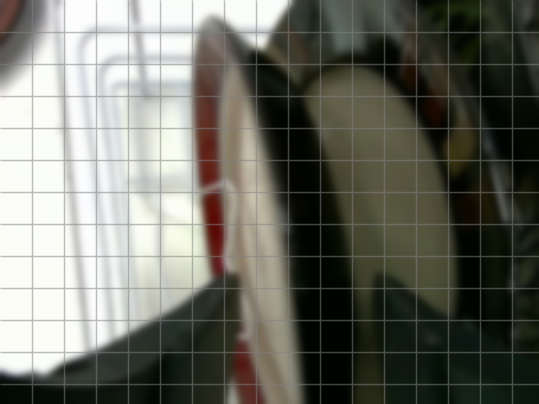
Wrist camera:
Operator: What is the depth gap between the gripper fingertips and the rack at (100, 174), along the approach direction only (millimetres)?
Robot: About 132 mm
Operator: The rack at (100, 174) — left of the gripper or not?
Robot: Yep
